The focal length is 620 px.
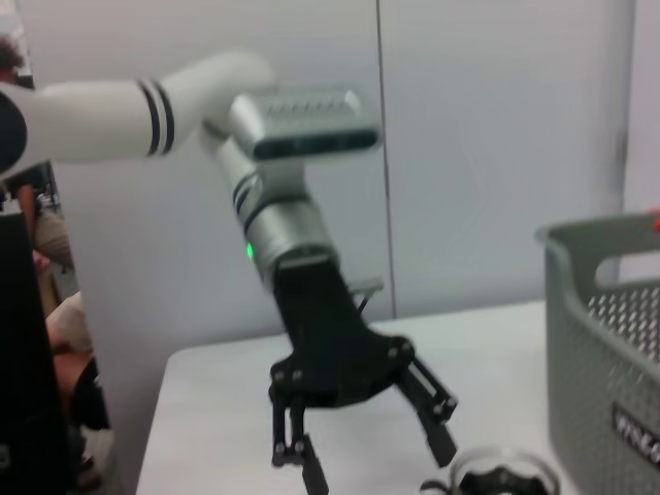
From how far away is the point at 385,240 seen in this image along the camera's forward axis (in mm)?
793

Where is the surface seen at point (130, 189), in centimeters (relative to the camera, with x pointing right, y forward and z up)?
(-23.9, 72.9, 7.2)

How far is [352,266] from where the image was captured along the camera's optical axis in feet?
2.613

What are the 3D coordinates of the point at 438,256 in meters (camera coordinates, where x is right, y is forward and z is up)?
(0.133, 0.812, -0.007)

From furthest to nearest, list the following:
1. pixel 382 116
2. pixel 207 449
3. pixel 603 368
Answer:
pixel 382 116
pixel 207 449
pixel 603 368

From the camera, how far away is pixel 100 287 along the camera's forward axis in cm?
76.2

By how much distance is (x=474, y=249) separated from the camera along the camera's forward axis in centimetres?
81.7

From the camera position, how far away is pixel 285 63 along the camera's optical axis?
0.705m

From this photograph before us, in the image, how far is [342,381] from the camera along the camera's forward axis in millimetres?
378

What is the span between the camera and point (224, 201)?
74.5 centimetres

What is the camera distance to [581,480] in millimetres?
478

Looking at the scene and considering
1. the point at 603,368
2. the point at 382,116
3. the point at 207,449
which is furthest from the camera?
the point at 382,116

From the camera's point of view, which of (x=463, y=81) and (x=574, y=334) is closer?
(x=574, y=334)

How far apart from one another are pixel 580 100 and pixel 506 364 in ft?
1.145

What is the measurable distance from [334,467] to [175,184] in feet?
1.245

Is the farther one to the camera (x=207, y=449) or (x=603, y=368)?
(x=207, y=449)

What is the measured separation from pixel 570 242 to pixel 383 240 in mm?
314

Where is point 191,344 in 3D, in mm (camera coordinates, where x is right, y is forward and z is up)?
(-185, 798, -119)

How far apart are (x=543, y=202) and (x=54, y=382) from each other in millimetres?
616

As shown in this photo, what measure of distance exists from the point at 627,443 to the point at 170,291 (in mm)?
546

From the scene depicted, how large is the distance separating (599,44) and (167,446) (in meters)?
0.666

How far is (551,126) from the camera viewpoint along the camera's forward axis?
2.570 feet

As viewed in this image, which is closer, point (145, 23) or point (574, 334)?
point (574, 334)
